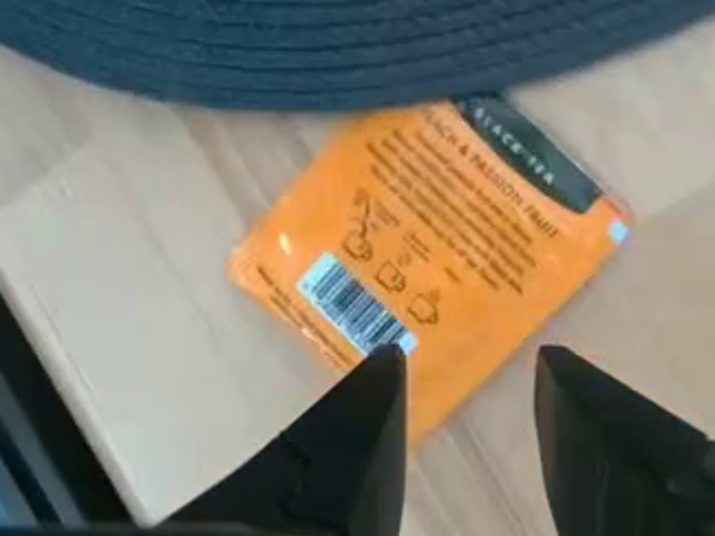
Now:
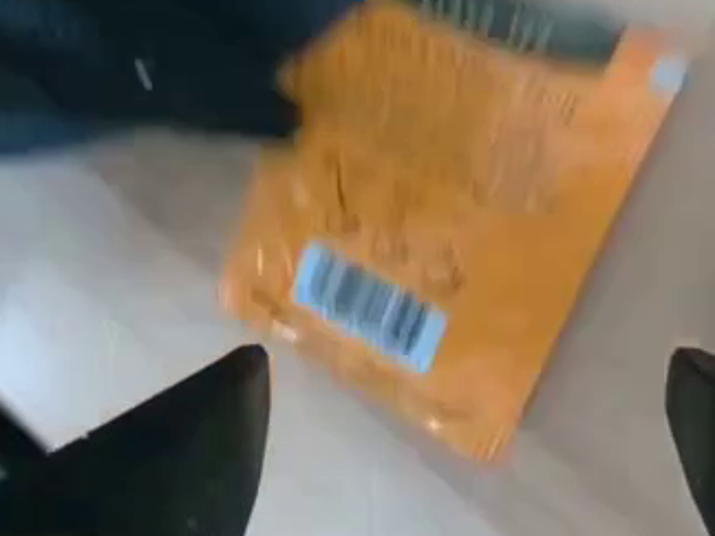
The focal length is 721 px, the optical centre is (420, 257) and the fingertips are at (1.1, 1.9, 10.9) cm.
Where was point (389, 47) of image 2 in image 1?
[437, 139]
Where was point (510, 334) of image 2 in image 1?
[457, 367]
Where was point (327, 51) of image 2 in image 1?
[390, 123]
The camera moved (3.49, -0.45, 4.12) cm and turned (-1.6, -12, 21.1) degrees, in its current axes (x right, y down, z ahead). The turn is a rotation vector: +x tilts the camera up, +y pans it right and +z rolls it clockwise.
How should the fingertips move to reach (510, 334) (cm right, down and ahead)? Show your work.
Match in image 1: (457, 367)
Lens distortion: small
Without the rotation = (457, 367) rotated by (1.6, 12, -21.1) degrees = (644, 301)
Parallax in x = 644 − 510 = 134 px
Pixels from centre = 644 − 420 = 224 px
Depth = (focal length × move right − pixels from centre × move ahead) / parallax = (721 × 3.49 − 224 × 4.12) / 134 = (2516.29 − 922.88) / 134 = 1593.41 / 134 = 11.9 cm
Right of the camera = (x − centre x) × depth / focal length = (510 − 420) × 11.9 / 721 = 1.5 cm
Down from the camera = (y − centre y) × depth / focal length = (334 − 257) × 11.9 / 721 = 1.3 cm
From the fingertips = (right, down, depth) − fingertips = (1.5, 1.3, 11.9) − (1.1, 1.9, 10.9) = (0.4, -0.6, 1.0) cm
Would closing now pinch that exact spot? maybe
